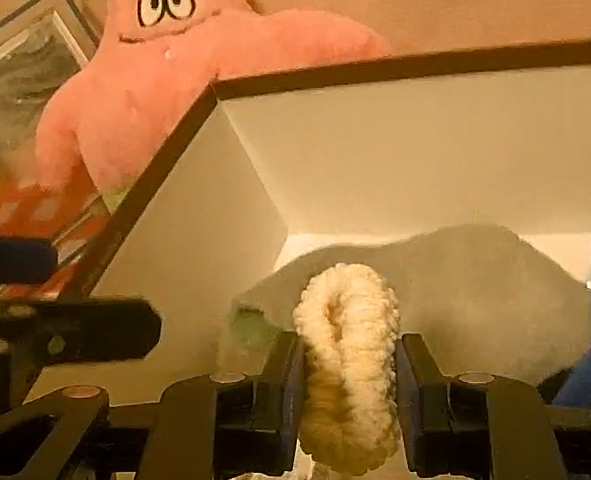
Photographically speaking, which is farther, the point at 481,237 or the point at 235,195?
the point at 235,195

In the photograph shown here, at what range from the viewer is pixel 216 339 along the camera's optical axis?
1.152 ft

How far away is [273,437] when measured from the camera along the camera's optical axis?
10.1cm

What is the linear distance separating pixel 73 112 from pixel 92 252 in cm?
16.1

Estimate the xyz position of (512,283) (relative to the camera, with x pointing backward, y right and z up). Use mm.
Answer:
(-286, 96, -20)

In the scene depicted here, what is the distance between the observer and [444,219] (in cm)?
35.5

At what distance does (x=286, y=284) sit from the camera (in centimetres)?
29.9

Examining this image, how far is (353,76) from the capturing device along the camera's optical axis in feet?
1.02

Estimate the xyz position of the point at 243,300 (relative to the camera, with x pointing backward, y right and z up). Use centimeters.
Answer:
(-29.1, -2.3, -2.7)

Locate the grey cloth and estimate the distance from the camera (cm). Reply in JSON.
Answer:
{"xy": [478, 278], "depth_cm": 29.6}

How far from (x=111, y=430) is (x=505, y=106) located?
0.811 feet

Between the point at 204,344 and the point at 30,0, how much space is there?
0.29 m

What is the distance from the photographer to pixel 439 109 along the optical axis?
0.999 feet

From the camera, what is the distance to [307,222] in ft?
1.32

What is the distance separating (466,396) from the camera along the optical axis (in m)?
0.10

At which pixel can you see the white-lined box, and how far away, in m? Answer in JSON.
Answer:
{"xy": [531, 127], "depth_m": 0.291}

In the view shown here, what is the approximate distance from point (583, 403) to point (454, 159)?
0.14 metres

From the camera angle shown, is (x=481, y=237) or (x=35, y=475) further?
(x=481, y=237)

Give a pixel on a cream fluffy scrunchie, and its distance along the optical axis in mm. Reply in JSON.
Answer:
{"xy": [349, 367], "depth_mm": 140}

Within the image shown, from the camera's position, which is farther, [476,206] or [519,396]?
[476,206]
